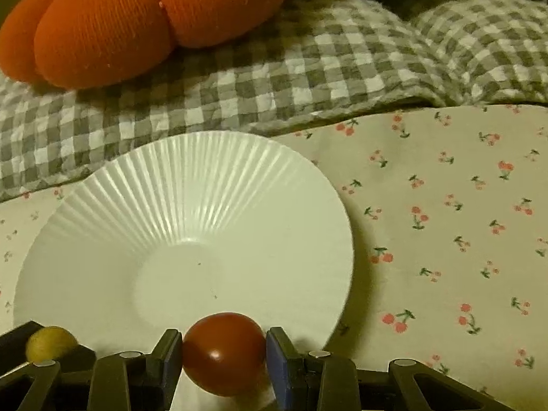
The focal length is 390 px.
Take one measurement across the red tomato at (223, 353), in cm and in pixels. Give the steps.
True size ≈ 3.2 cm
Endpoints: (223, 312), (224, 397)
Apparent size = √((224 - 223)² + (397 - 312)²) = 85 px
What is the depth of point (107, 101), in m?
0.33
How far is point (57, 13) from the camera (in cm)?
27.4
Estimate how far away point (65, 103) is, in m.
0.34
